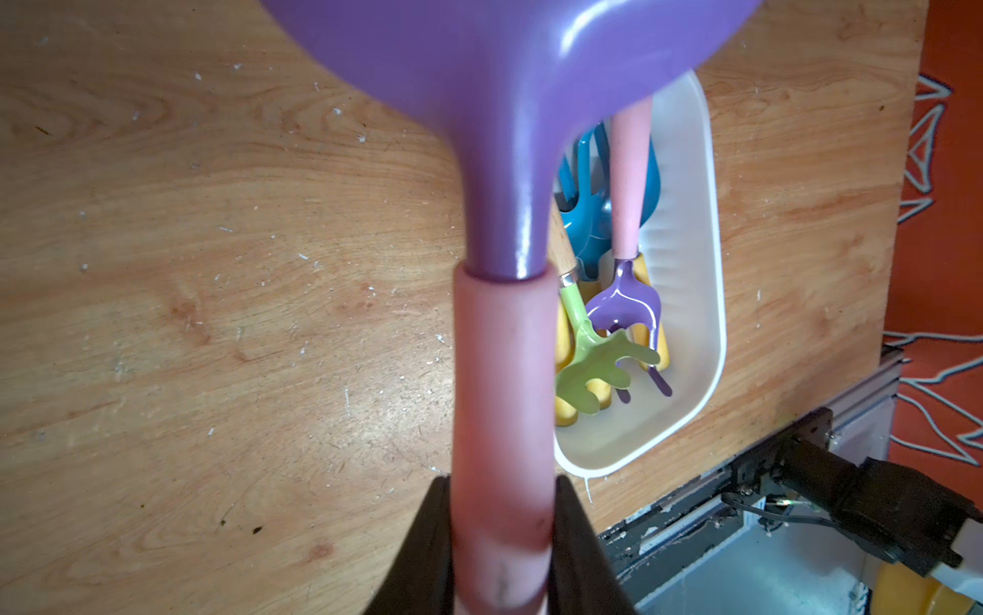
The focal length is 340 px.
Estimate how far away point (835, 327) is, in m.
0.459
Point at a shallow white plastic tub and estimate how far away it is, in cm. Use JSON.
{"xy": [612, 436], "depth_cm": 26.4}
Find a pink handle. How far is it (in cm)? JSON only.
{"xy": [499, 569], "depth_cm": 6.7}
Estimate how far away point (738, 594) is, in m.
0.485
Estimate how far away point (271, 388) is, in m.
0.210
